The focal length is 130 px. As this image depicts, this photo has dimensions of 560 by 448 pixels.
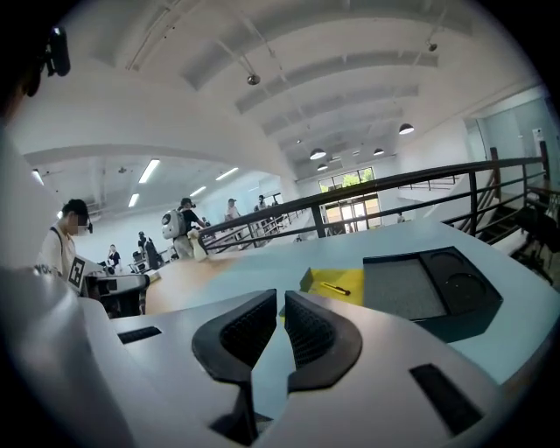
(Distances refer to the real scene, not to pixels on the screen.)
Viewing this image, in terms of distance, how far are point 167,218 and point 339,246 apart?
2087 mm

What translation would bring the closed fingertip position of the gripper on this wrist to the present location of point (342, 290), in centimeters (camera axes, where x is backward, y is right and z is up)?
(-20.2, 17.2, -12.4)

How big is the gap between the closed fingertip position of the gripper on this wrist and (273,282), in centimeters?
41.9

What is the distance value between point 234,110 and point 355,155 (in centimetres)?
532.8

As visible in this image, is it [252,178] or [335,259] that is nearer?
[335,259]

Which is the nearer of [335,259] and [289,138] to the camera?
[335,259]

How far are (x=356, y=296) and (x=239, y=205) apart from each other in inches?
221.00

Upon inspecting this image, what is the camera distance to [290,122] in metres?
3.602

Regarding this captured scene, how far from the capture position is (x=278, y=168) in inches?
192.01

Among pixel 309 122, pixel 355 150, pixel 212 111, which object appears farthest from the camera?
pixel 355 150

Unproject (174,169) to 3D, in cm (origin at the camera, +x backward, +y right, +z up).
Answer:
(-359.0, -358.1, 185.8)

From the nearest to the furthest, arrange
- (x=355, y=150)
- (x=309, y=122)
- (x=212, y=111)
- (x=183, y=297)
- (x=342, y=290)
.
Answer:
1. (x=342, y=290)
2. (x=183, y=297)
3. (x=212, y=111)
4. (x=309, y=122)
5. (x=355, y=150)

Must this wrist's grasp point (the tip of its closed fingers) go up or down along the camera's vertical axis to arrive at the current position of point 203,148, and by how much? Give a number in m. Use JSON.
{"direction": "up", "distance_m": 1.312}

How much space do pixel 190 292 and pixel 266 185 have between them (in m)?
5.228

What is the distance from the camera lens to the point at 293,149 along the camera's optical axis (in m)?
5.147

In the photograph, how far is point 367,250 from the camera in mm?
490

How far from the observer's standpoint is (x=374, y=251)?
46.2 cm

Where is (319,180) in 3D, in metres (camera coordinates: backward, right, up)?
(-6.304, 1.992, 2.176)

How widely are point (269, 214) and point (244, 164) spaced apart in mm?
2431

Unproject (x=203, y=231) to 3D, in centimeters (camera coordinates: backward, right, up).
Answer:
(-134.7, -85.2, -8.3)

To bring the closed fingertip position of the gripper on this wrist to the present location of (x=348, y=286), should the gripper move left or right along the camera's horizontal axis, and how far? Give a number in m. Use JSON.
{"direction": "right", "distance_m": 0.194}

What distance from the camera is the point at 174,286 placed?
0.652 meters

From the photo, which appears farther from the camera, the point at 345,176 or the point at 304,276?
the point at 345,176

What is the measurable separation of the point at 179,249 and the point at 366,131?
681.1 cm

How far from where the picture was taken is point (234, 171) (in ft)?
16.084

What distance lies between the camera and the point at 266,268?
24.66 inches

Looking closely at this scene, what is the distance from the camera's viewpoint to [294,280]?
46.1 centimetres
